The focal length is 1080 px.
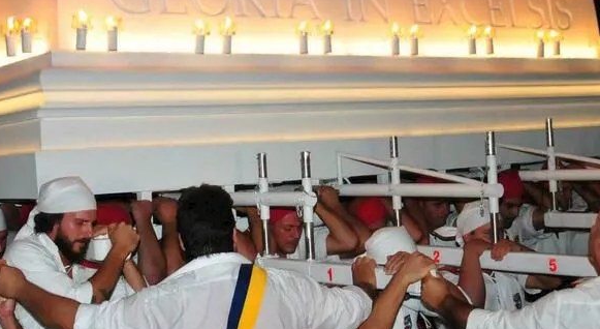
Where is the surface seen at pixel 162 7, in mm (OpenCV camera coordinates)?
(-849, -966, 6608)

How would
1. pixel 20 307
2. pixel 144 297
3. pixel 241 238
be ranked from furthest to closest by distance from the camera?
pixel 241 238 → pixel 20 307 → pixel 144 297

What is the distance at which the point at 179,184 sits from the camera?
6325 millimetres

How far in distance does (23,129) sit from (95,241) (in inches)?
30.1

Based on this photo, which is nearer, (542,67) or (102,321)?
(102,321)

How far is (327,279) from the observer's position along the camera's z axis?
17.9 feet

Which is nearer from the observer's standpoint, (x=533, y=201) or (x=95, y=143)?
(x=95, y=143)

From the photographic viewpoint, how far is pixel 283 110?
22.4ft

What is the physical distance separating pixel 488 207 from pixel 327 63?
67.2 inches

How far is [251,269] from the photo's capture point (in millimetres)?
4357

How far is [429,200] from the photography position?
24.0 feet

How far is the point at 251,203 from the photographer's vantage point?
608 centimetres

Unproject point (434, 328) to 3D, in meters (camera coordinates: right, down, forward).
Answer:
(0.79, 0.96, 6.50)

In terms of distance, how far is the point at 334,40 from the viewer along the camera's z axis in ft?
24.2

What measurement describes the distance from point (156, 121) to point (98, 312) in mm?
2070

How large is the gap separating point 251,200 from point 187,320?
1.79 meters

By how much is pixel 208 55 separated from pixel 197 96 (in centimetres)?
30

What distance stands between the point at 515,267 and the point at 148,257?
2159 mm

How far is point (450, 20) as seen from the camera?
8.22m

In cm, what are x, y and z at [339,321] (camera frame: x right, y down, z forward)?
(16, 66, 464)

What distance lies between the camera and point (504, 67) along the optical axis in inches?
326

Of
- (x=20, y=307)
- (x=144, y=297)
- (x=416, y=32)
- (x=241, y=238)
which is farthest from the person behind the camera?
(x=416, y=32)

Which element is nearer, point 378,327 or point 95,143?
point 378,327
